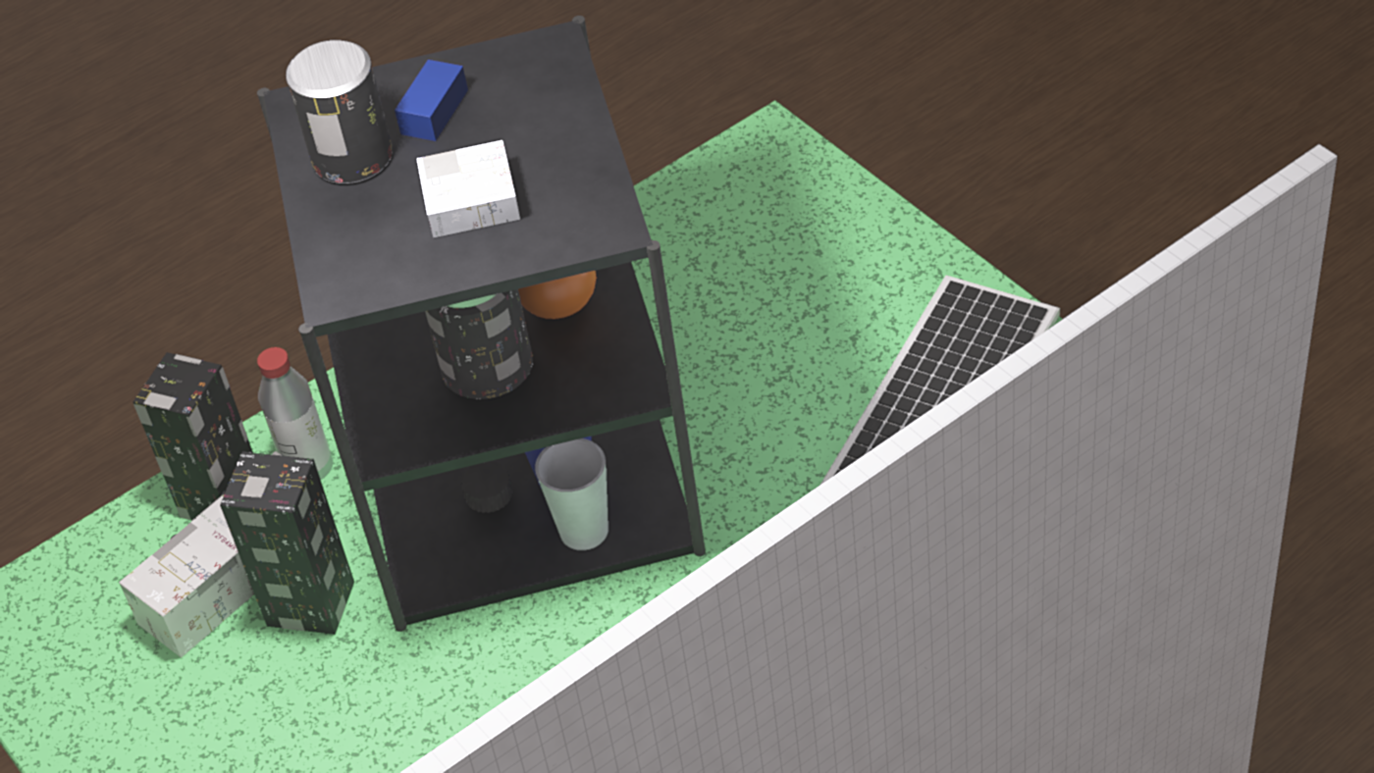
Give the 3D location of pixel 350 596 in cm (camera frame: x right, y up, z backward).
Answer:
(-33.4, -20.9, -235.8)

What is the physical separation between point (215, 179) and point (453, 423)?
6.993 ft

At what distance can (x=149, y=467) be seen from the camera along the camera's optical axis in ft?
12.339

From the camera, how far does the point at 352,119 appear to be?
6.778ft

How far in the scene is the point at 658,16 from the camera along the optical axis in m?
4.380

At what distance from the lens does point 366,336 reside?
89.95 inches

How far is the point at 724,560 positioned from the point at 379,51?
9.078ft

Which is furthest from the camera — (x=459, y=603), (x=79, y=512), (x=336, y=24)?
(x=336, y=24)

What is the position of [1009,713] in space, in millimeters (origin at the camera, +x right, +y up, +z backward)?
(304, -308, -2238)

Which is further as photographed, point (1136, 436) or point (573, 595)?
point (573, 595)

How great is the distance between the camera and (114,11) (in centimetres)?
454.7

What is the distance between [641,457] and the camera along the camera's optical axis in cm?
242.4

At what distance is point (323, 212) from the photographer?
2.101 metres

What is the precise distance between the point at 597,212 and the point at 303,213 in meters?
0.263

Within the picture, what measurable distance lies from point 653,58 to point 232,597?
2150 mm

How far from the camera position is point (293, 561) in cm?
224.6

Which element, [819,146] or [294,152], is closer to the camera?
[294,152]
